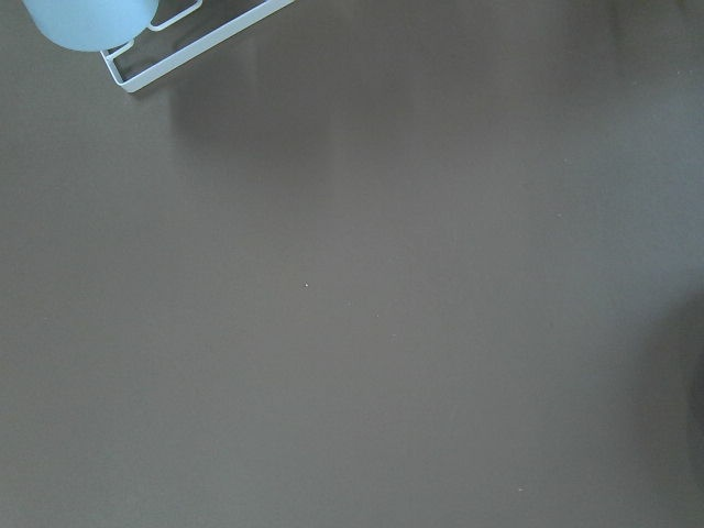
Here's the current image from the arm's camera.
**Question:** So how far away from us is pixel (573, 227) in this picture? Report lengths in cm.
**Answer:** 35.7 centimetres.

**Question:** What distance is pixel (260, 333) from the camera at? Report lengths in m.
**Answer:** 0.371 metres.

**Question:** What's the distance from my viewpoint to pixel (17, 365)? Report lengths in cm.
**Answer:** 38.4 centimetres.

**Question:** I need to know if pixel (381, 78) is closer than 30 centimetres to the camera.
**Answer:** Nope.

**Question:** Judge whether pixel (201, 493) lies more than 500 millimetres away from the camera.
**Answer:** Nope.

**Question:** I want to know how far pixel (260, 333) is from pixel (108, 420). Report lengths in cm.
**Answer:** 12.9 centimetres.

